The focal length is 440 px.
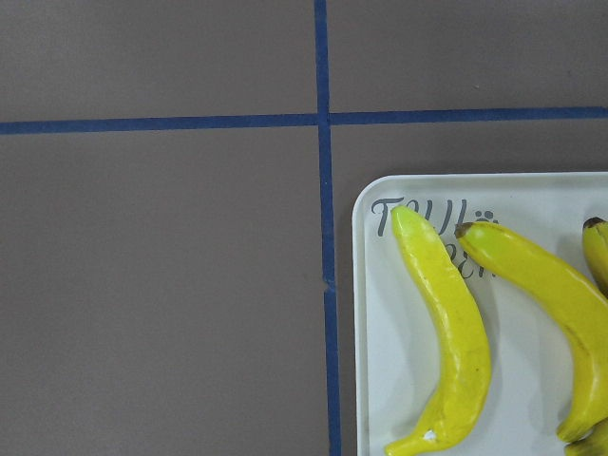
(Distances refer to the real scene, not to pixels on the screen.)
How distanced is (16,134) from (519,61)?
0.416m

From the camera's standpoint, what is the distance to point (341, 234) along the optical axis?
1.193 feet

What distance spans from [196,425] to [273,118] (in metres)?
0.259

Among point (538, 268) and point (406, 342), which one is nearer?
point (538, 268)

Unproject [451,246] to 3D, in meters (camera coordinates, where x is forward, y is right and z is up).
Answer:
(0.366, 0.122, -0.013)

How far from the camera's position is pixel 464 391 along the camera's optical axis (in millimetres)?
336

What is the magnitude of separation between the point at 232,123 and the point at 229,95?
2.3 centimetres

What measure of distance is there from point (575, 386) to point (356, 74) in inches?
12.17

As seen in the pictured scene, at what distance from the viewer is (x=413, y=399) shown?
36.5 cm

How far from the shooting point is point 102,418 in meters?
0.359

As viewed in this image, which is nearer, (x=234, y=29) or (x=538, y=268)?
(x=538, y=268)

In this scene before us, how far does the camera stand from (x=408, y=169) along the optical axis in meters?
0.365

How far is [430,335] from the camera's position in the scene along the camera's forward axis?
36.6 centimetres

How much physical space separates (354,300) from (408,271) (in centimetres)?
5.2

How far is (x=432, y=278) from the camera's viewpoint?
1.098 feet

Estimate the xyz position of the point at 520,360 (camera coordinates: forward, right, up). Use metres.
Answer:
(0.368, 0.180, -0.109)

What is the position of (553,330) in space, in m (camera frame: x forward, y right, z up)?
(0.369, 0.208, -0.083)

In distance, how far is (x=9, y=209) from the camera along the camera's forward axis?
0.358 meters

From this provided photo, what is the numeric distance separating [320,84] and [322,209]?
10.3 centimetres

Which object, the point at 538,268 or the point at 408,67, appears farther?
the point at 408,67

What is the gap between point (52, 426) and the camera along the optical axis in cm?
35.9
